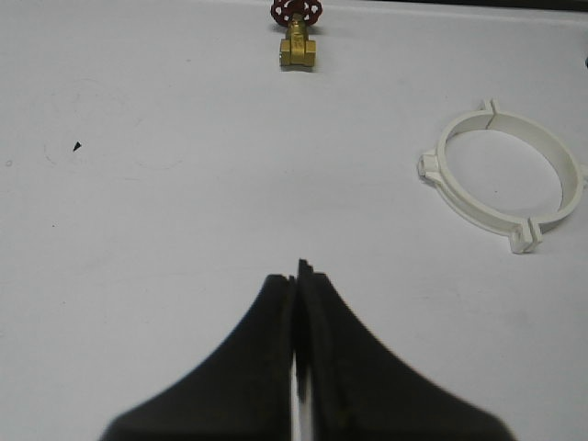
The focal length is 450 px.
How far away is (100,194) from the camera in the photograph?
0.355m

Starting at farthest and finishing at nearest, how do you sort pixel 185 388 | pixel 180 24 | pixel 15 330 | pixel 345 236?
pixel 180 24, pixel 345 236, pixel 15 330, pixel 185 388

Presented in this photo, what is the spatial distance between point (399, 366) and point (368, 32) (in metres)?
0.473

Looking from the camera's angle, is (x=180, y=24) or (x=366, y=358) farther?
(x=180, y=24)

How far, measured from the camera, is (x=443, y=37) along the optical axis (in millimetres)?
503

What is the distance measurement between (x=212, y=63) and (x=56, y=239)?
221 mm

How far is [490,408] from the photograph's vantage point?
0.294 meters

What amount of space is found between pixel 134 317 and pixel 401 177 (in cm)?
23.8

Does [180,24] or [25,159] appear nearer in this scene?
[25,159]

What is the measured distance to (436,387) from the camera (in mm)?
70

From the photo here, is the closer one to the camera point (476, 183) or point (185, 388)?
point (185, 388)

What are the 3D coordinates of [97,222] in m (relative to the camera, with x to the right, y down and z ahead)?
(-0.148, 0.017, 0.341)

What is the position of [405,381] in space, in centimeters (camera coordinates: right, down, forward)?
(1.8, 2.9, 7.2)

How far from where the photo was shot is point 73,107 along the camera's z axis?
401 mm

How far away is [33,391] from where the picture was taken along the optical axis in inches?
10.85

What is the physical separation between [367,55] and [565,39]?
240 mm

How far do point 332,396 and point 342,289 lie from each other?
264 mm

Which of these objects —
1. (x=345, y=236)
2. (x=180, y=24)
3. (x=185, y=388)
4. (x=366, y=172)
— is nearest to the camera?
(x=185, y=388)

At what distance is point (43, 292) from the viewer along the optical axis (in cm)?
30.9

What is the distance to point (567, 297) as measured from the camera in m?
0.341

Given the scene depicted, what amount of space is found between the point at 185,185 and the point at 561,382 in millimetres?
307

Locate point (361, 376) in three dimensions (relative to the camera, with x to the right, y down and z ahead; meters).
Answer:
(0.011, 0.028, 0.072)

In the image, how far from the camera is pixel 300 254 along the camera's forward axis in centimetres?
34.1
